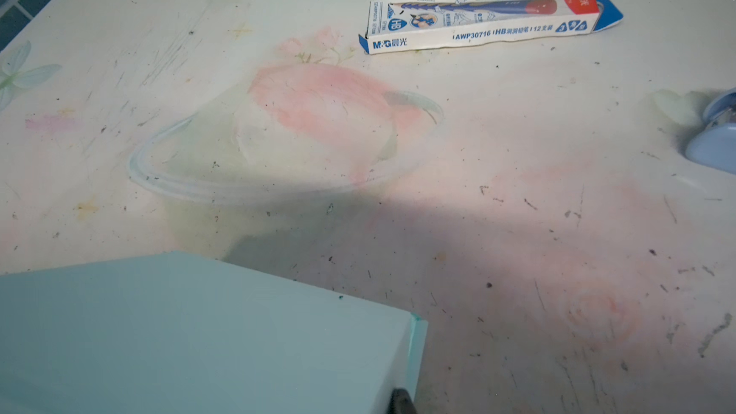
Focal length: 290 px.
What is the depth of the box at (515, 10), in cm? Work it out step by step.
True size ≈ 19.9 cm
Opposite edges: (368, 25), (609, 1)
Size in pixels = √((609 - 368)² + (25 - 1)²) = 242 px
Distance = focal length × true size / size in pixels = 290 × 19.9 / 242 = 23.8 cm
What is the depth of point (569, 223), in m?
0.182
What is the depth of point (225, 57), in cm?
29.6
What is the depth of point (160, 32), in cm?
33.0
